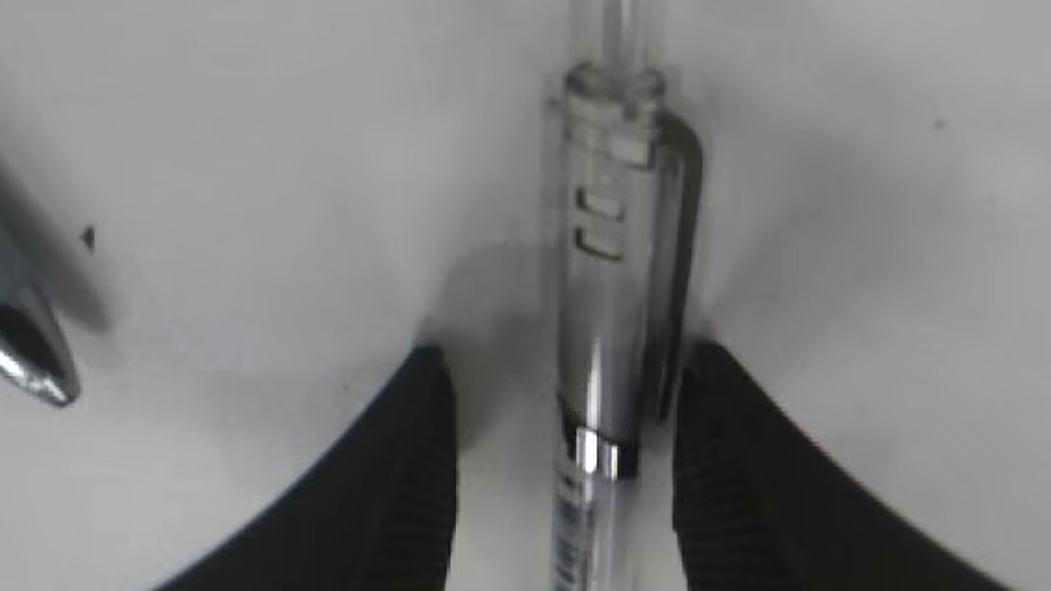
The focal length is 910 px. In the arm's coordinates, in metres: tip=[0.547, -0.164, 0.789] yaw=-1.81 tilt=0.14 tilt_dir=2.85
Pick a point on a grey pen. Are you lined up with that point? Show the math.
Grey pen: at (631, 154)
Spot straight below the gripper: (562, 374)
Offset right in the image ≈ 0.007 m
Offset up in the image ≈ 0.038 m
Image right, in the arm's axes = (cos(yaw), sin(yaw)) = (cos(-1.81), sin(-1.81)) = (-0.237, -0.972)
Image up, in the arm's axes = (-sin(yaw), cos(yaw)) = (0.972, -0.237)
Move = offset right × image right + offset up × image up = 0.007 × (-0.237, -0.972) + 0.038 × (0.972, -0.237) = (0.035, -0.016) m
Target = tip + move = (0.547, -0.164) + (0.035, -0.016) = (0.582, -0.180) m
Length of the move = √(0.035² + (-0.016)²) = 0.038 m
Lined up (within 0.02 m)? 0.038 ≥ 0.02, so no
